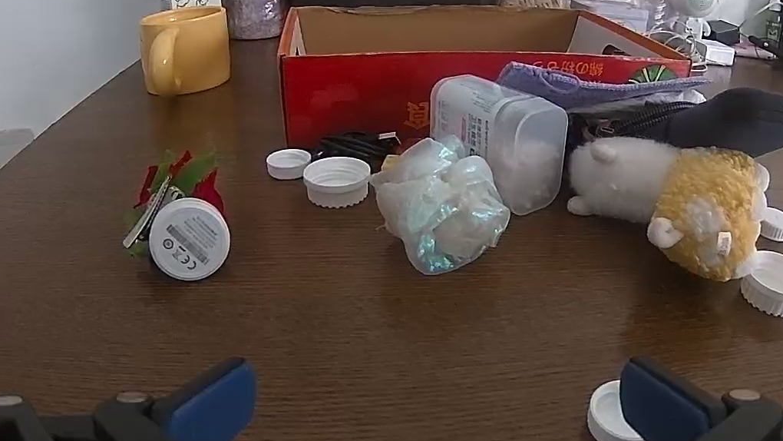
> How wide does the plastic bag at (x=440, y=202) measure? Reply in plain English.
The span of the plastic bag at (x=440, y=202) from edge to edge is 5.7 cm.
> Tell me which of the red cardboard box and the plastic bag at (x=440, y=202) sits nearer to the lens. Reply in plain English.
Comparing how far the red cardboard box and the plastic bag at (x=440, y=202) are from the camera, the nearer is the plastic bag.
> Distance, the yellow mug at (x=183, y=46) to the small lid at (x=606, y=420)? Reply in plain English.
The yellow mug at (x=183, y=46) and the small lid at (x=606, y=420) are 49.7 cm apart.
> What's the camera depth reading for the small lid at (x=606, y=420)? Reply in plain English.
In this image, the depth of the small lid at (x=606, y=420) is roughly 19.2 cm.
> How much distance separates the camera from the yellow mug? Reply in plain English.
From where the picture was taken, the yellow mug is about 50.0 cm away.
